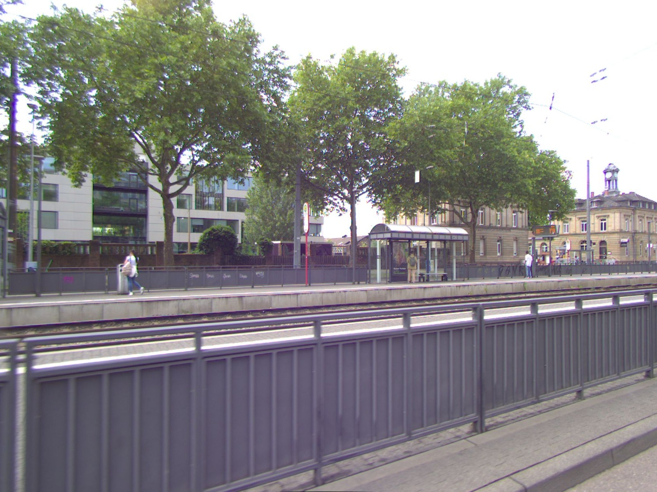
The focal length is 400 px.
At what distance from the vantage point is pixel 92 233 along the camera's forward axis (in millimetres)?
62931

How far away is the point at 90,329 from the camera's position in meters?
10.1

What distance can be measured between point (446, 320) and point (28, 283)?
13.8m

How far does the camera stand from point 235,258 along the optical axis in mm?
35947

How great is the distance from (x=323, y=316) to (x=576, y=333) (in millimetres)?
8535

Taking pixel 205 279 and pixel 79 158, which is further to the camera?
pixel 79 158

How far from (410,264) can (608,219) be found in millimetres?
69735

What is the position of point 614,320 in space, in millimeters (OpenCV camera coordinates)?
(2974, 745, 4219)

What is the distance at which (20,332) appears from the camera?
31.0ft

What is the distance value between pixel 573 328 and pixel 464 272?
2204cm

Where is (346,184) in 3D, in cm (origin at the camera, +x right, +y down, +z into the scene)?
(145, -472, 3247)

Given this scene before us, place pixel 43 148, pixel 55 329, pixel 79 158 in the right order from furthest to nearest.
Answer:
pixel 79 158
pixel 43 148
pixel 55 329

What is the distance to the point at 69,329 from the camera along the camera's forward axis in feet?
32.5

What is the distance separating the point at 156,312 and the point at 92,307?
64.9 inches

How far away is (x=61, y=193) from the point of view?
58172 mm

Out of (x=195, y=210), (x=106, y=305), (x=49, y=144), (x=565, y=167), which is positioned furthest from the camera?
(x=195, y=210)

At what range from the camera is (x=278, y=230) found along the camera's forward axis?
49.6 metres

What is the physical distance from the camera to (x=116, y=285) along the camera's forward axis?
14.2m

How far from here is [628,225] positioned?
7516 centimetres

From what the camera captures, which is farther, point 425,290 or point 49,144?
point 49,144

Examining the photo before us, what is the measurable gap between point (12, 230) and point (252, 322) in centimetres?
1792

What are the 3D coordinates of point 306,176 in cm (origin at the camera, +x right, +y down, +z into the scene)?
(-184, -556, 3339)

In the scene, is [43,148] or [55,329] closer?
[55,329]
